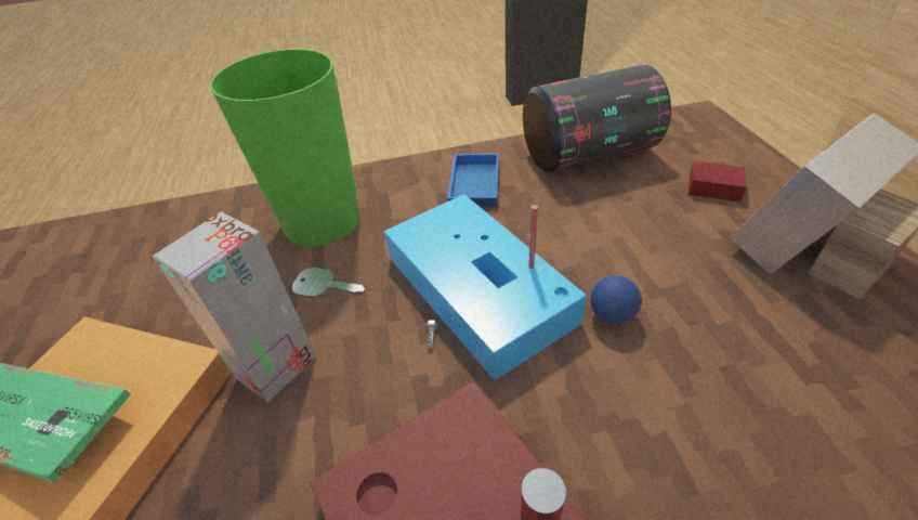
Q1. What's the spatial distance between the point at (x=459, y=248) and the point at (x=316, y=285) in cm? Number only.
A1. 11.0

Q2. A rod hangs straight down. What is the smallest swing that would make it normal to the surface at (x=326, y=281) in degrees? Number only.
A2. 3

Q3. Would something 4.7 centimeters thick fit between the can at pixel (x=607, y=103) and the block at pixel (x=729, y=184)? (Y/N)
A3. N

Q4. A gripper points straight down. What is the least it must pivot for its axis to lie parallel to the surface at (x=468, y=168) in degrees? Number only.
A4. 89

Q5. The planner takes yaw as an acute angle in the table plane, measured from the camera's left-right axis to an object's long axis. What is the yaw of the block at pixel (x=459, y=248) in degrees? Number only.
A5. 56

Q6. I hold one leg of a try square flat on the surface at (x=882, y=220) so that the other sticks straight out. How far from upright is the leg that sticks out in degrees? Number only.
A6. 0

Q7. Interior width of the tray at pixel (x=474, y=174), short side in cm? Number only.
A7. 3.7

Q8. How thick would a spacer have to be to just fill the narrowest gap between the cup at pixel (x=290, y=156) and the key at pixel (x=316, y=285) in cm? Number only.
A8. 2.8

